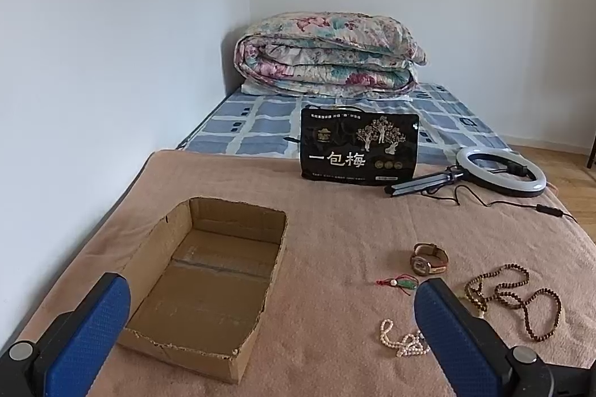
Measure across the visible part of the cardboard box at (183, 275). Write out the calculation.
Real span ≈ 18.2 cm
Opposite edges: (129, 259), (265, 299)
Apparent span = √((265 - 129)² + (299 - 259)²) = 142 px
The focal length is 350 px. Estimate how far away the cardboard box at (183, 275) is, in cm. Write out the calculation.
Distance from the camera = focal length · real span / apparent span = 350 · 18.2 / 142 = 44.9 cm
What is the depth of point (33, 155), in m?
0.418
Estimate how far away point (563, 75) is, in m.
1.468
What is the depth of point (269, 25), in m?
1.223
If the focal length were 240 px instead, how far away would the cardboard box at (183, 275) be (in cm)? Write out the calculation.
Distance from the camera = focal length · real span / apparent span = 240 · 18.2 / 142 = 30.8 cm
